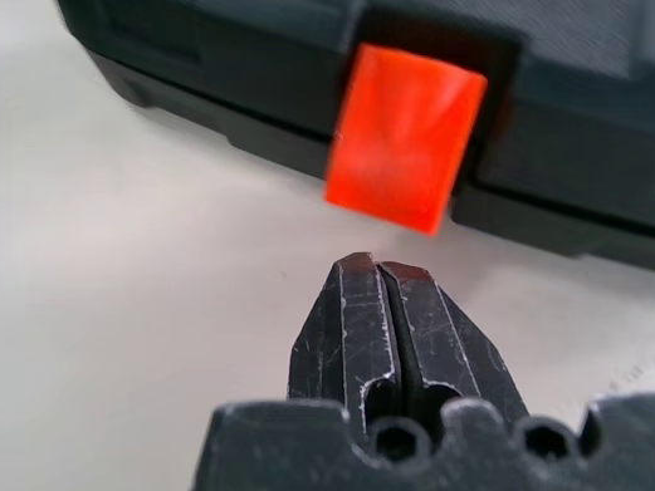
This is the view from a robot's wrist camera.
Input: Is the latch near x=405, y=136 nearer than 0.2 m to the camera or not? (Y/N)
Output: Y.
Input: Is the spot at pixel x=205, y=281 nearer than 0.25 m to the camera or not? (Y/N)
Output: Y.
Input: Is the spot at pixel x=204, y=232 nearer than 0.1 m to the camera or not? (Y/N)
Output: N.
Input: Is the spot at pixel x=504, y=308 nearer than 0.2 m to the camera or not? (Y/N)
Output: Y.
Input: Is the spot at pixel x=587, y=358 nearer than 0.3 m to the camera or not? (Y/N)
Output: Y.
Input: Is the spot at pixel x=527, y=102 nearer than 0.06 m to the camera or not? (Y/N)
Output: N.
